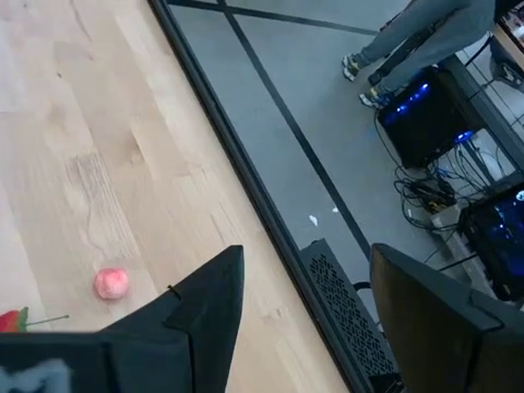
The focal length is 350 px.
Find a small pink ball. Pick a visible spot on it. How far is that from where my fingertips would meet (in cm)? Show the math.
Where the fingertips would meet: pixel (305, 259), depth: about 10.9 cm
Small pink ball: pixel (111, 284), depth: about 32.0 cm
Forward = object depth - fingertip depth = 32.0 - 10.9 = 21.1 cm
Right of the fingertips: about -15.5 cm
Down from the fingertips: about 5.9 cm
Total distance = sqrt(forward^2 + right^2 + down^2) = sqrt(21.1^2 + (-15.5)^2 + 5.9^2) = 26.8 cm
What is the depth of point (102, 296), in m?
0.33
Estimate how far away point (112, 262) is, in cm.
35.1
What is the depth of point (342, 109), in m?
2.33
